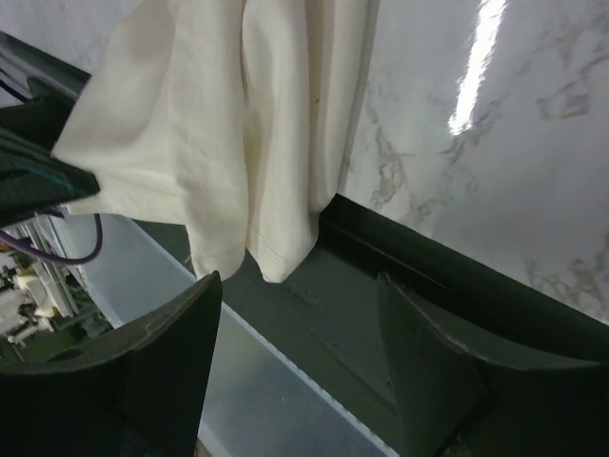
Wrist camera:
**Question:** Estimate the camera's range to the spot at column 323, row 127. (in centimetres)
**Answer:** about 16.1 cm

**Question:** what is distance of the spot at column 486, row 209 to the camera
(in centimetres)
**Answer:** about 12.7 cm

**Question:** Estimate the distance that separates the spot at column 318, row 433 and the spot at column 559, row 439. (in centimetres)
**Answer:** about 28.3 cm

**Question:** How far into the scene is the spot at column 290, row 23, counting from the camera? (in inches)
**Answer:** about 5.4 in

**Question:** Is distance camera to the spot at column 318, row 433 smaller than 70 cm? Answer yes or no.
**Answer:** yes

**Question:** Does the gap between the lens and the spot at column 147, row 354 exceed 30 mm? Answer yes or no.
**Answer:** yes

